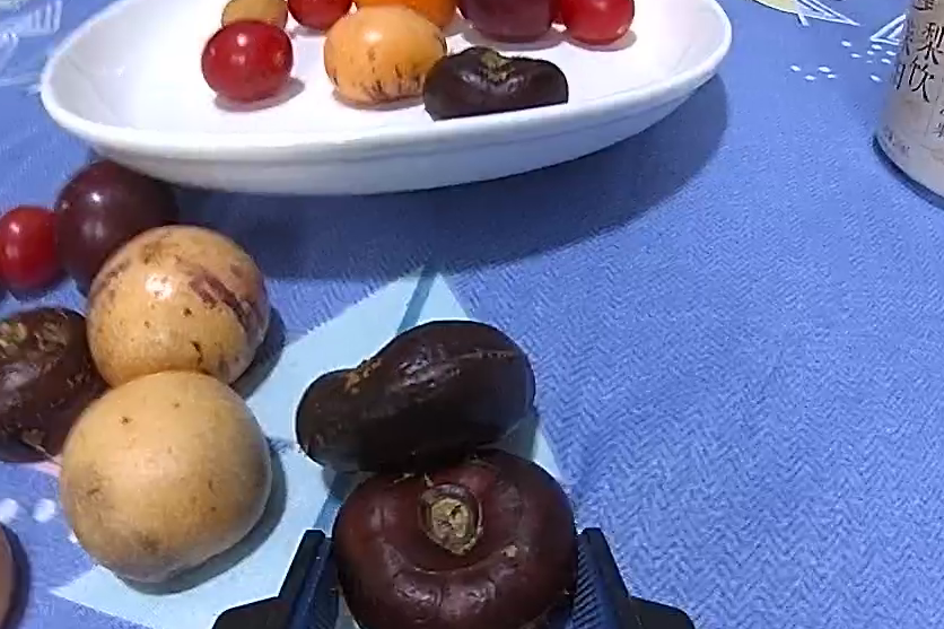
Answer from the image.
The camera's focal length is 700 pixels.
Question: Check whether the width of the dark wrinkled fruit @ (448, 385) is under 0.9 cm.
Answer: No

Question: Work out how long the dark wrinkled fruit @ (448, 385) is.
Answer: Approx. 4.5 cm

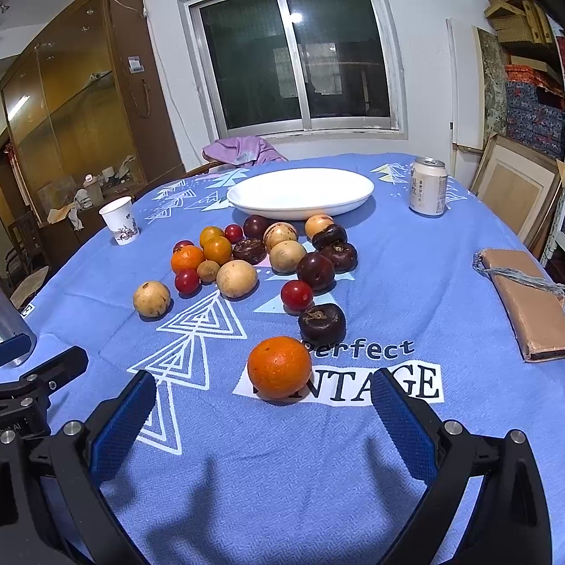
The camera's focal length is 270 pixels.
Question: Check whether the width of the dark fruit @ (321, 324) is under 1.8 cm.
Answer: No

